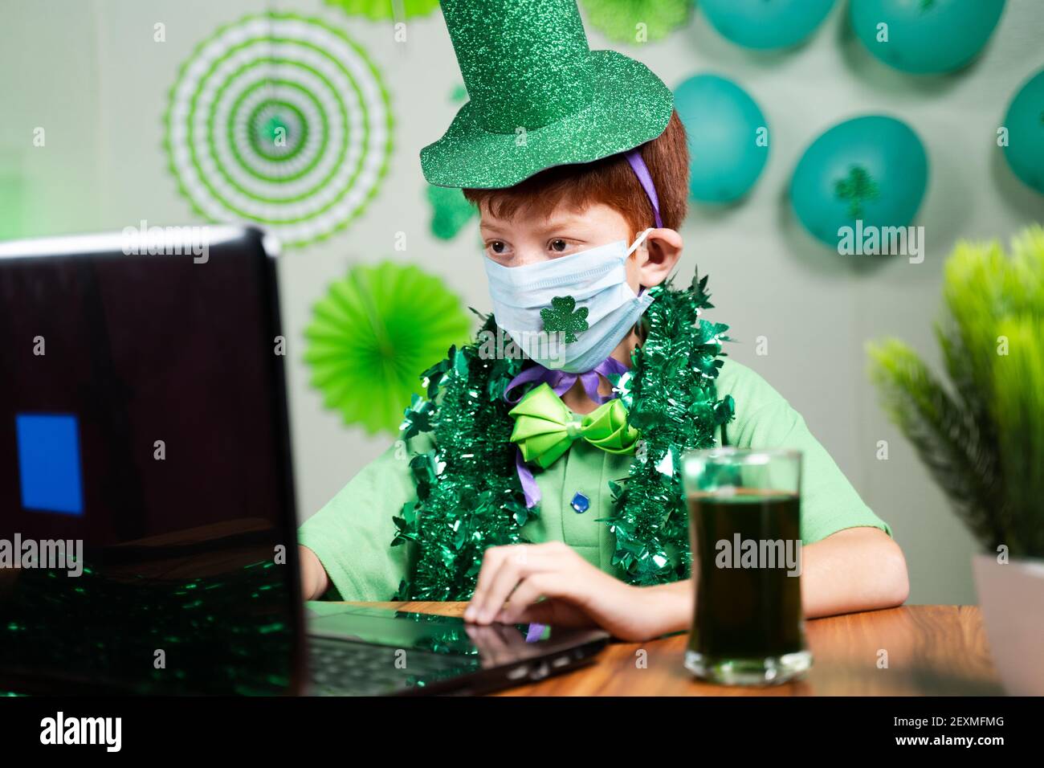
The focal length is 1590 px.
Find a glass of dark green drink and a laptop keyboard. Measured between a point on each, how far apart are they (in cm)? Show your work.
Glass of dark green drink: pixel (745, 565), depth ≈ 96.0 cm
Laptop keyboard: pixel (377, 667), depth ≈ 97.4 cm
Gap across the image ≈ 23.2 cm
Depth gap = 97.4 − 96.0 = 1.4 cm
Distance = √(gap across the image² + depth gap²) = √(23.2² + 1.4²) = 23.2 cm
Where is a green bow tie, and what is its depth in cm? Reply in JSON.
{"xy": [567, 426], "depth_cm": 139.3}
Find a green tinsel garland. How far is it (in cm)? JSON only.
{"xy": [489, 472], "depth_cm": 144.3}
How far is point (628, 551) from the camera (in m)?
1.337
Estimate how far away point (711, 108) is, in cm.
231.5
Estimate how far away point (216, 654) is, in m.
0.952
